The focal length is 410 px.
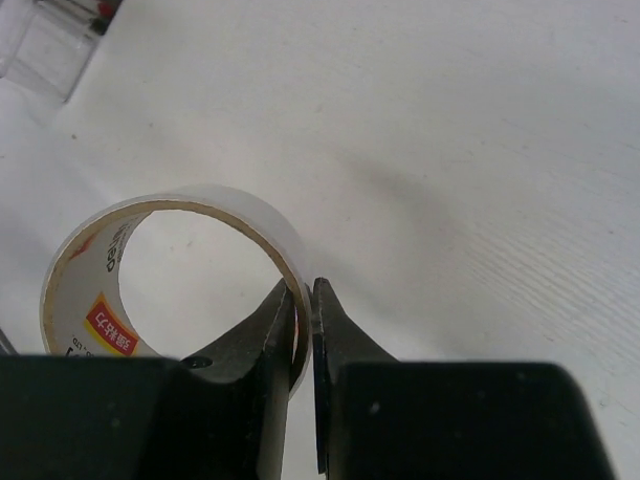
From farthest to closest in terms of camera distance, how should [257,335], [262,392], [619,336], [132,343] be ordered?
[619,336] → [132,343] → [257,335] → [262,392]

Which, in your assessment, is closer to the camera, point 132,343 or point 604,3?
point 132,343

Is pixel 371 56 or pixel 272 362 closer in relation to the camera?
pixel 272 362

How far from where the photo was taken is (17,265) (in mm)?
428

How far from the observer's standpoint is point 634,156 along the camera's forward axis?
0.224 metres

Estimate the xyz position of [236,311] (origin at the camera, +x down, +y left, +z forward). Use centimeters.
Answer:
(5.5, 6.4, 31.2)

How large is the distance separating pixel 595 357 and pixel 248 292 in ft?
0.735

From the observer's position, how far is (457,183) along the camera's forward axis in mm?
261

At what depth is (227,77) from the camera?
0.351 meters

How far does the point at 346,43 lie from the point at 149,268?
0.245 m

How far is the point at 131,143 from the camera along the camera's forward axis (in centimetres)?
38.7

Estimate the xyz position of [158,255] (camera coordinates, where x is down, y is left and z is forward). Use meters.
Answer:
(0.013, 0.138, 0.352)

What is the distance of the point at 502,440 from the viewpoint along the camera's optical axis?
30 mm

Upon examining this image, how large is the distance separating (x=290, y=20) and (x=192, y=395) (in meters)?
0.351

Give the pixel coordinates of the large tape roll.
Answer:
[255,217]

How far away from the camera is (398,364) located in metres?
0.034

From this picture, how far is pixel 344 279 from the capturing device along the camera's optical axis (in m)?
0.282

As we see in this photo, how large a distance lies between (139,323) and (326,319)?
0.975ft
